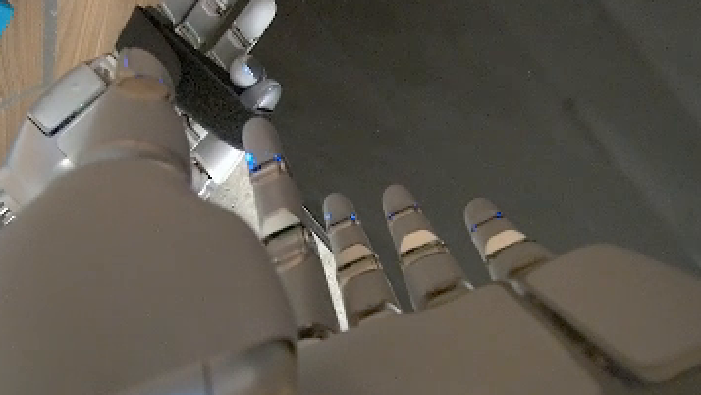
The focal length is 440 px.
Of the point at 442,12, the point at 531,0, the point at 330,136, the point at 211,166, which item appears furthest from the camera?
the point at 330,136

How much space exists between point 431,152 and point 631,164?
257 millimetres

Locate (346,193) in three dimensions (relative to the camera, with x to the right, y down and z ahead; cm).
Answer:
(-1.1, -0.6, 87.2)

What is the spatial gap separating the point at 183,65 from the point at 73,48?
19.85 inches

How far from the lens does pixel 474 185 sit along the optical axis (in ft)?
2.230

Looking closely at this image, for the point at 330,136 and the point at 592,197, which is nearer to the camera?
the point at 592,197

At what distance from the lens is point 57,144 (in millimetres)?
255

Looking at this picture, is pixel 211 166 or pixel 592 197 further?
pixel 592 197

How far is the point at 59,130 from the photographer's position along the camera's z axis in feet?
0.838

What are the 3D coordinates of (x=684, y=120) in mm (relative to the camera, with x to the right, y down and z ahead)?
(339, -71, 474)

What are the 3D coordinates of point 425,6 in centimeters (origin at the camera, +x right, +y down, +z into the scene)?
(9.0, -21.6, 55.7)

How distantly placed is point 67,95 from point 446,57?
45.0cm

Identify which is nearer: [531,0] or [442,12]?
[531,0]

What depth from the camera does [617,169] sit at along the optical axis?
1.779ft

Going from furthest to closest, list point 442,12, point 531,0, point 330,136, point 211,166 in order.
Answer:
point 330,136 > point 442,12 > point 531,0 > point 211,166

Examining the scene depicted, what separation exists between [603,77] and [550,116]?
71mm

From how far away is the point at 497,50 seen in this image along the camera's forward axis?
539mm

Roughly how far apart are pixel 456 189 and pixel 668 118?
0.930ft

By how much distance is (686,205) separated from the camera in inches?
20.50

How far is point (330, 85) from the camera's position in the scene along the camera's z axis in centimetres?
72.4

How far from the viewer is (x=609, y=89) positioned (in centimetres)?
49.5

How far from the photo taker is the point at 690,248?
548 mm

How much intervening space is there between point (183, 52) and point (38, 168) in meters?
0.112
